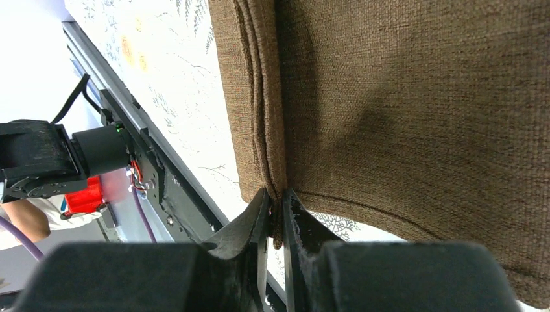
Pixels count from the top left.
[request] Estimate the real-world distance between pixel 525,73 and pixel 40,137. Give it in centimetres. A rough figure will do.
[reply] 42 centimetres
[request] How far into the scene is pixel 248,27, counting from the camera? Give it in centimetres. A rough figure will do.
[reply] 12 centimetres
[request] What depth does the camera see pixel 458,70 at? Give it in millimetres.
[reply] 79 millimetres
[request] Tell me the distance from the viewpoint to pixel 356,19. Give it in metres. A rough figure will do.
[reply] 0.10 metres
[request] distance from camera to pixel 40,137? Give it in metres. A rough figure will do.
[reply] 0.32 metres
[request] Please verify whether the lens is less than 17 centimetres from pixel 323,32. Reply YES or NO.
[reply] YES
